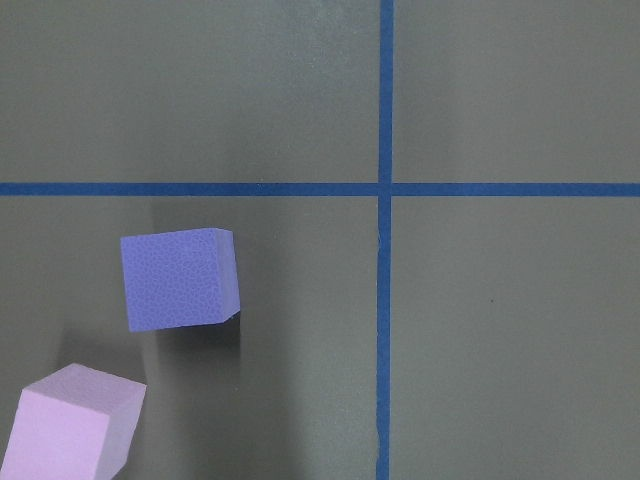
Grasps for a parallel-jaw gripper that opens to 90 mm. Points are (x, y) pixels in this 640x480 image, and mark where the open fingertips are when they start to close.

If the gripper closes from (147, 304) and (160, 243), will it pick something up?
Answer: No

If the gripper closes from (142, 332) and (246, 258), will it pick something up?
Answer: Yes

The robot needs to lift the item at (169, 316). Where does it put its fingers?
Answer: [[161, 336], [206, 216]]

